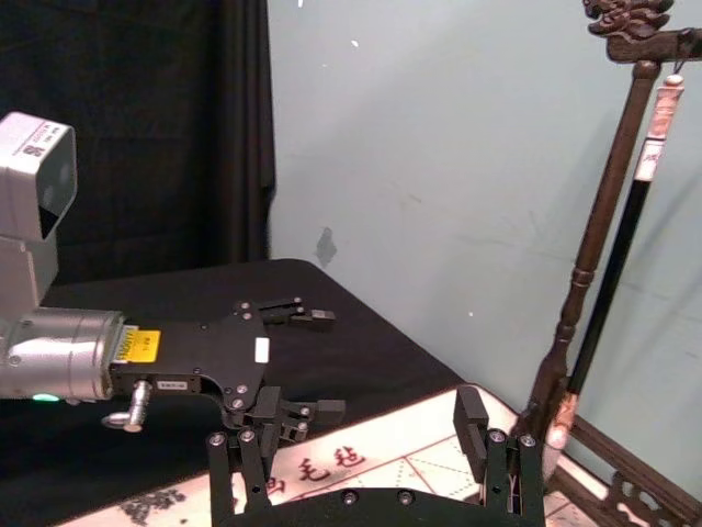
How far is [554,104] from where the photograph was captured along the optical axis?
38.0 cm

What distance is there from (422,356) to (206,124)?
633 mm

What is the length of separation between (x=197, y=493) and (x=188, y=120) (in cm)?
70.8

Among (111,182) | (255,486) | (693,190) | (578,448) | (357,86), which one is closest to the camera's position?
(255,486)

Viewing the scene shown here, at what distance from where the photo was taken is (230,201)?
0.879 metres

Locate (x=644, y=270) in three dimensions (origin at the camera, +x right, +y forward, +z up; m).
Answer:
(0.230, 0.332, -0.005)

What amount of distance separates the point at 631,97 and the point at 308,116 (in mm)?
603

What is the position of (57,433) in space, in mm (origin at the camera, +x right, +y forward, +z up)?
(-260, 383, -152)

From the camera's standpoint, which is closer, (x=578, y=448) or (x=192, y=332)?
(x=192, y=332)

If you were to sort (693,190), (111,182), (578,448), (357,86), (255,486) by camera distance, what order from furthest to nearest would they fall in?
(111,182) > (357,86) > (578,448) > (693,190) > (255,486)

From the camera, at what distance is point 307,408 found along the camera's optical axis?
274 millimetres

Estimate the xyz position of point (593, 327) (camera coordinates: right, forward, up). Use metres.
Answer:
(0.143, 0.250, -0.037)

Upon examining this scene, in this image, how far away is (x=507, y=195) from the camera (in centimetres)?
43.3

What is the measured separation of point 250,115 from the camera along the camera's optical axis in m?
0.844

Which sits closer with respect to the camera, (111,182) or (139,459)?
(139,459)

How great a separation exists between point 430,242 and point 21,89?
2.229 ft

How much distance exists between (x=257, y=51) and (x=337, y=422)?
0.758 metres

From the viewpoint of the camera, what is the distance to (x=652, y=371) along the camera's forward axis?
335mm

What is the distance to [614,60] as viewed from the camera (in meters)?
0.242

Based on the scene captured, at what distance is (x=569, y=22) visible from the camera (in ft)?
1.189

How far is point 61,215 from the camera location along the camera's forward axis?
0.687 ft

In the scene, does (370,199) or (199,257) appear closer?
(370,199)

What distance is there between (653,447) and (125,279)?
27.87 inches
